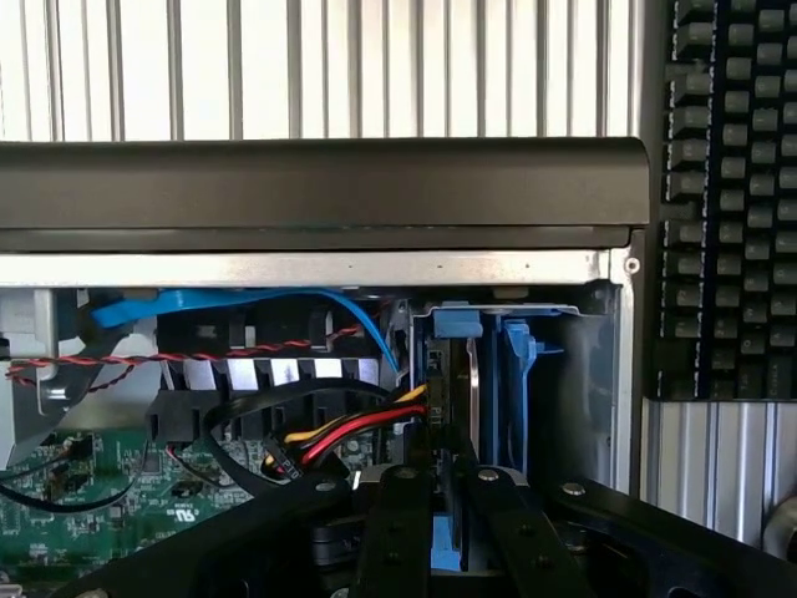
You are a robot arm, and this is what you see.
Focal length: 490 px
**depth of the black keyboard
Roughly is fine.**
The scene depth at the black keyboard is 29 centimeters.

